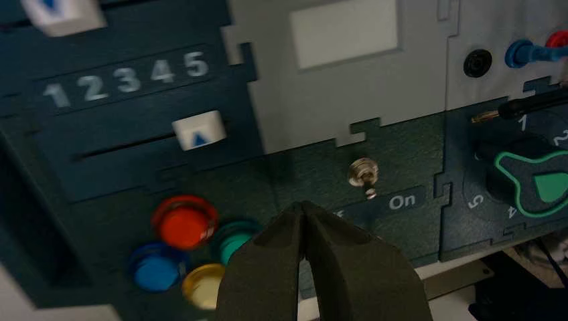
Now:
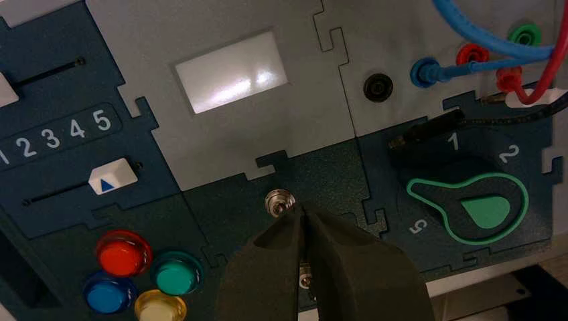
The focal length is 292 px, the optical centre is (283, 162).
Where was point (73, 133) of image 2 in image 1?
[155, 76]
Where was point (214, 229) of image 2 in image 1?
[289, 198]
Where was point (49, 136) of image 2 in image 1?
[124, 78]
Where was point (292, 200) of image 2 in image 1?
[374, 171]
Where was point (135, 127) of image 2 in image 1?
[231, 77]
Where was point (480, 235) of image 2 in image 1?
[538, 208]
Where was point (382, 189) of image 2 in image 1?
[455, 164]
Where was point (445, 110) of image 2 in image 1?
[523, 91]
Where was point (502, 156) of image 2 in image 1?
[555, 139]
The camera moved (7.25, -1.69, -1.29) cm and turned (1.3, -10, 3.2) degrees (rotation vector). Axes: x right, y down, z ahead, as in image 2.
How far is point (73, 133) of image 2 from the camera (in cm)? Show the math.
In image 1: (155, 76)
Lens distortion: small
Corrected for the turn = (155, 76) rotated by (-1.3, 10, -3.2) degrees = (208, 93)
Shift in x = 208 - 73 = 135 px
Pixels from centre = 208 - 283 = -75 px
Depth = (focal length * move right - pixels from centre * move ahead) / shift = (292 * 7.25 - (-75) * (-1.29)) / 135 = (2117 - 96.75) / 135 = 2020.25 / 135 = 15.0 cm
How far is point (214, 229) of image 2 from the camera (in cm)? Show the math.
In image 1: (289, 198)
Lens distortion: small
Corrected for the turn = (289, 198) rotated by (-1.3, 10, -3.2) degrees = (343, 204)
Shift in x = 343 - 214 = 129 px
Pixels from centre = 343 - 283 = 60 px
Depth = (focal length * move right - pixels from centre * move ahead) / shift = (292 * 7.25 - 60 * (-1.29)) / 129 = (2117 - (-77.4)) / 129 = 2194.4 / 129 = 17.0 cm
